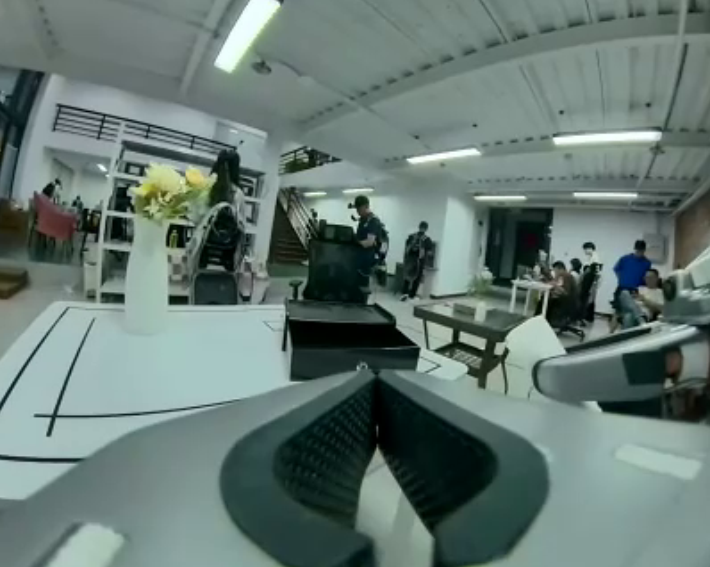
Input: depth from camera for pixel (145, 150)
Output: approximately 2.57 m
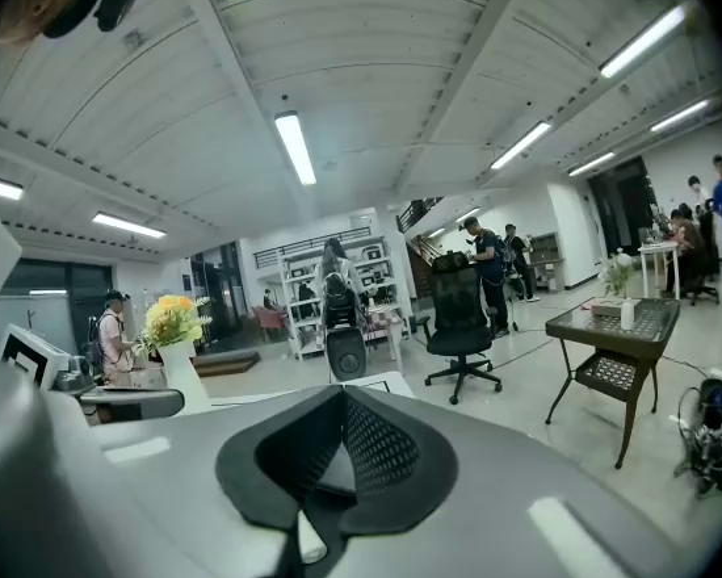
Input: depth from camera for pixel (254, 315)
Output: approximately 4.35 m
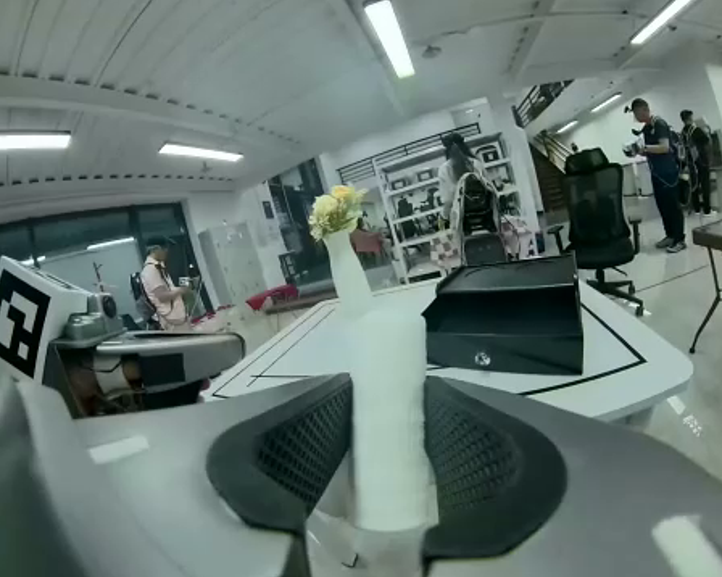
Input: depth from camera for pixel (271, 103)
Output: approximately 2.53 m
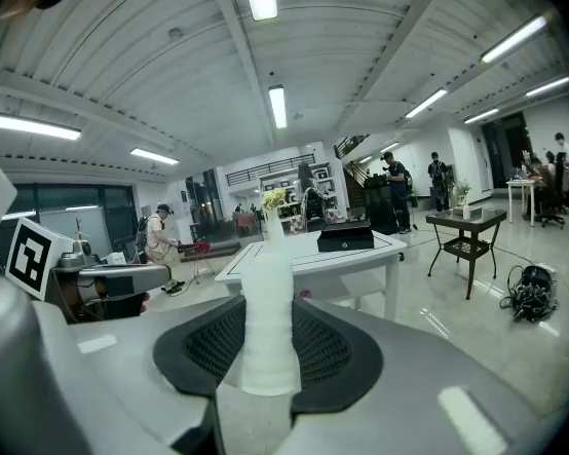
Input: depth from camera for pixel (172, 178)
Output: approximately 4.36 m
